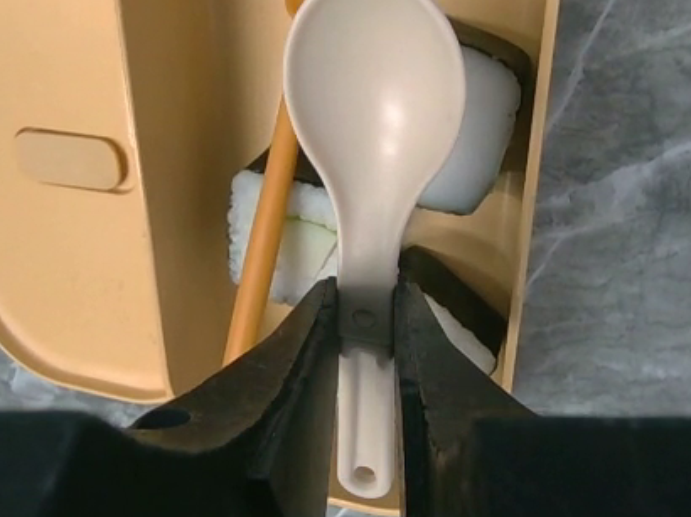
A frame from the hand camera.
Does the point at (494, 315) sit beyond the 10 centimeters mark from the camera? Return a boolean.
True
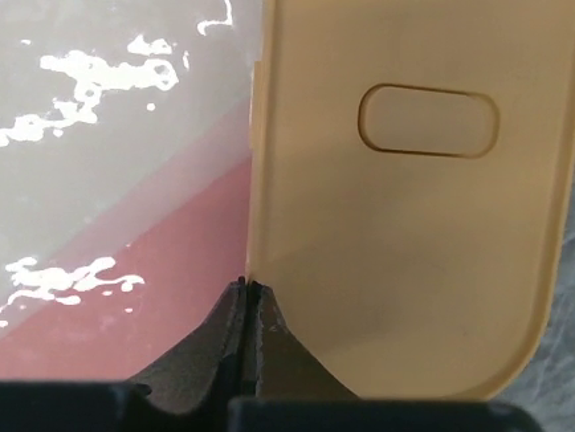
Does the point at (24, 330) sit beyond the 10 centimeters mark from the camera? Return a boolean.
True
